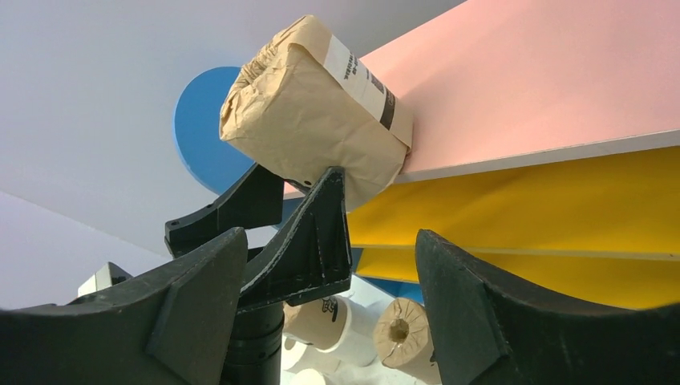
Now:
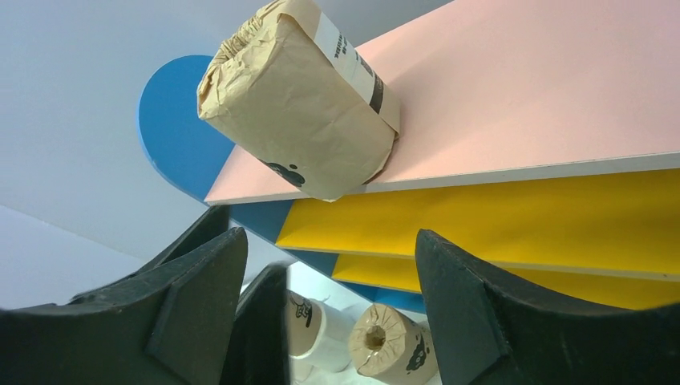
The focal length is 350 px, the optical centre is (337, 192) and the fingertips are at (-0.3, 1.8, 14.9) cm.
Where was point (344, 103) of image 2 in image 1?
[354, 122]
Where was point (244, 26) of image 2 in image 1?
[262, 51]
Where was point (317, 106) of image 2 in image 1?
[327, 126]
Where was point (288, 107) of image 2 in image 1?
[299, 129]
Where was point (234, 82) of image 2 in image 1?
[249, 107]
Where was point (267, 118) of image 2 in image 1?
[282, 137]
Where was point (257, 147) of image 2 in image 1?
[273, 166]
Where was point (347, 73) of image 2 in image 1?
[357, 93]
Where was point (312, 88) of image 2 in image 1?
[322, 110]
